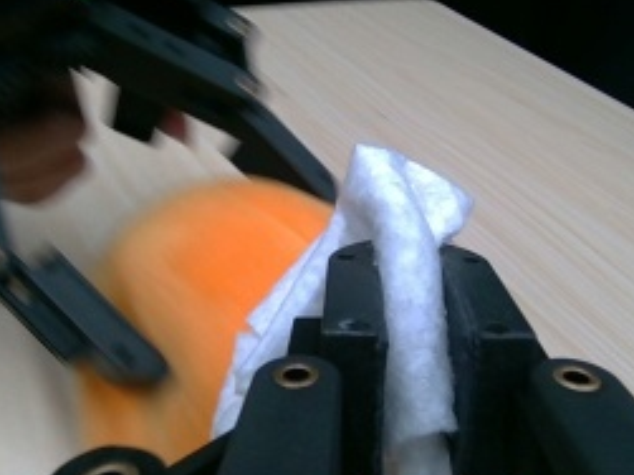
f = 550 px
Looking at this photo, is the point at column 577, row 397 or the blurred plush seen at column 193, row 274 farther from where the picture was taken?
Answer:
blurred plush seen at column 193, row 274
With the point at column 541, row 380 as zero, what's the depth of the point at column 269, row 334 in mm?
Answer:
32
Checking: how far is the point at column 567, row 170 from my camera right now in mm?
Answer:
404
From the wipe seen at column 400, row 216, how far is the point at column 567, row 170 in mm?
Answer:
357
